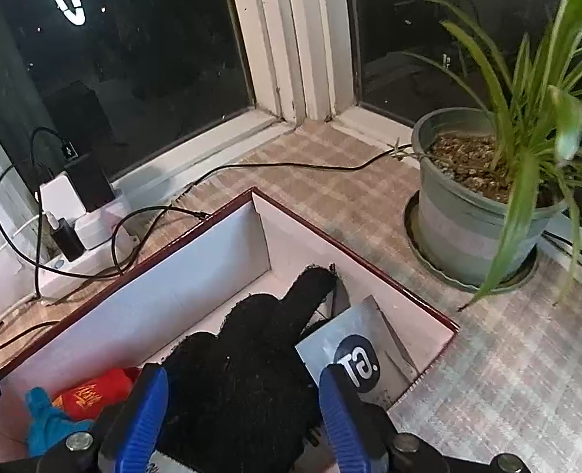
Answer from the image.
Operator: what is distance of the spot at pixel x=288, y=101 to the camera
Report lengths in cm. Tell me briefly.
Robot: Estimated at 53.4 centimetres.
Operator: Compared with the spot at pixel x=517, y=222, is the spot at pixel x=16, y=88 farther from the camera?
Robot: yes
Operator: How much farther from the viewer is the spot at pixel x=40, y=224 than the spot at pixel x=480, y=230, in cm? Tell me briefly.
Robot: 6.8 centimetres.
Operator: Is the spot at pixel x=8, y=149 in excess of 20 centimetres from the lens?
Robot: yes
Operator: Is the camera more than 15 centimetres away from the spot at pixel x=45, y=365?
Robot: yes
